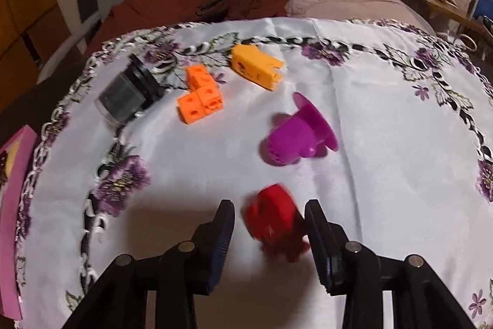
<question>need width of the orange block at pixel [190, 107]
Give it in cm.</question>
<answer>Width-wise, the orange block at pixel [190, 107] comes in at 2.2 centimeters.</answer>
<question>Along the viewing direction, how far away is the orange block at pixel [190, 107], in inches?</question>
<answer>Relative to the camera, the orange block at pixel [190, 107] sits at a depth of 7.4 inches.</answer>
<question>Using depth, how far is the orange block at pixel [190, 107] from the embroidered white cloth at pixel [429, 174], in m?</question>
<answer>A string stretched from the orange block at pixel [190, 107] to the embroidered white cloth at pixel [429, 174] would measure 0.239 meters.</answer>
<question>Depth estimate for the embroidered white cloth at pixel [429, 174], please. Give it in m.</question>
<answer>From where the picture was taken, the embroidered white cloth at pixel [429, 174] is about 0.169 meters away.</answer>
